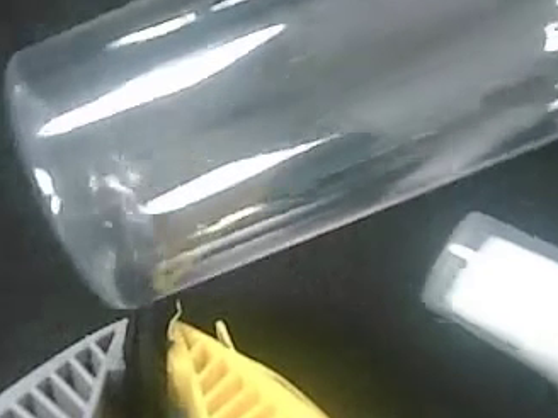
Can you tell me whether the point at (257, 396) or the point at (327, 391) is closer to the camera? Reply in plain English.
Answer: Going with the point at (257, 396).
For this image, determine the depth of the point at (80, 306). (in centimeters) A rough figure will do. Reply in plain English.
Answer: I'd say 14 cm.
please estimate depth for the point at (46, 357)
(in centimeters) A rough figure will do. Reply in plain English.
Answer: 14 cm, roughly.
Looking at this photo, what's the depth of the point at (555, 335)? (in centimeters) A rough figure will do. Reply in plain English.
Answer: 12 cm from the camera.
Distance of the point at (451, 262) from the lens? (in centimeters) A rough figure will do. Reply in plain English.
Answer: The depth is 13 cm.
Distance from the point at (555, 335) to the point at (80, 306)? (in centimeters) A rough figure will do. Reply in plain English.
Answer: Somewhere around 8 cm.
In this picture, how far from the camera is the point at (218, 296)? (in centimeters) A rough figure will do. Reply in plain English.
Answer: Approximately 14 cm.
